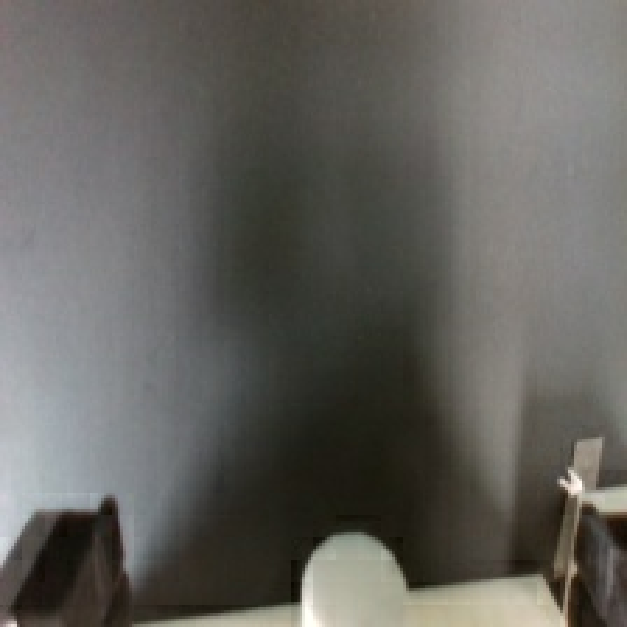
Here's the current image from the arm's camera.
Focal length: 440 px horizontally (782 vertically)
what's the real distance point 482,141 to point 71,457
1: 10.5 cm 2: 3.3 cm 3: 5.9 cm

1

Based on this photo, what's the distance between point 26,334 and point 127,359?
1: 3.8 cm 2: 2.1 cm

2

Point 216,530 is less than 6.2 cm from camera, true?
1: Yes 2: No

2

